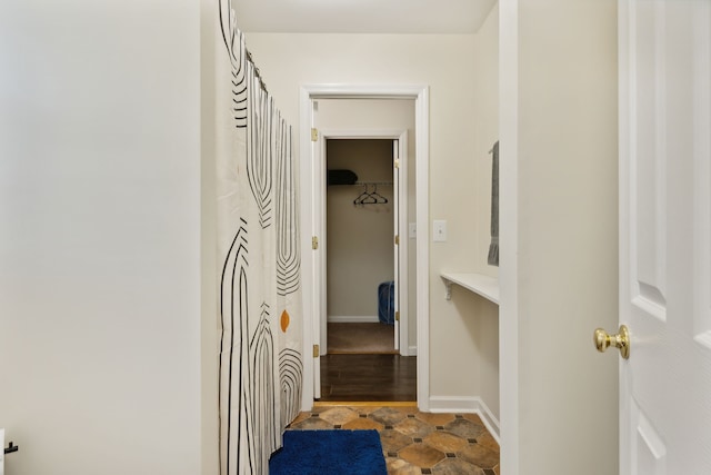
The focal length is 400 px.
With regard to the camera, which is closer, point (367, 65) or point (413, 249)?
point (367, 65)

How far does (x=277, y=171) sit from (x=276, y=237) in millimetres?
348

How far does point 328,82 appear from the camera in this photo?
8.29 feet

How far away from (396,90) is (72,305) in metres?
2.10

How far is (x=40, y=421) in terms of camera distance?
108cm

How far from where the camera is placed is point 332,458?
6.48 ft

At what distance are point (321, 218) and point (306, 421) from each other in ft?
5.06

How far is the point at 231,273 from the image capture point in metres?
1.32

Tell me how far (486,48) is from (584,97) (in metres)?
1.60

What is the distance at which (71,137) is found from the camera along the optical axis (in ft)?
3.51

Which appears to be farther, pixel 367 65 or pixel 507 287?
pixel 367 65

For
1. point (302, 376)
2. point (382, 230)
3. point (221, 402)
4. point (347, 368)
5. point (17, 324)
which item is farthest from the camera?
point (382, 230)

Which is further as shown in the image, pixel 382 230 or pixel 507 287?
pixel 382 230

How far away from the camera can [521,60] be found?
1.00 m

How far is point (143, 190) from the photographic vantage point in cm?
107

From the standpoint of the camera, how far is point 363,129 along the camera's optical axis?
141 inches

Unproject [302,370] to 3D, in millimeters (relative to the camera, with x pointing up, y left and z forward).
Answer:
(-838, 332, 2500)

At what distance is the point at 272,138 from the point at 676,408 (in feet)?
6.08

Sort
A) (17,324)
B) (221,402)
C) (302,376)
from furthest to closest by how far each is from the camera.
(302,376), (221,402), (17,324)

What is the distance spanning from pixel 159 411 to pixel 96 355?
0.75 ft

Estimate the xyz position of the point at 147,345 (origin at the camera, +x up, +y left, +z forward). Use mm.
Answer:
(-293, 567, 1082)

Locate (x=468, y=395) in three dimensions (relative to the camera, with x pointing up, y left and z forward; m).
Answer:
(-1.02, -0.73, 2.57)

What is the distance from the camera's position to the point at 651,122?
624 mm
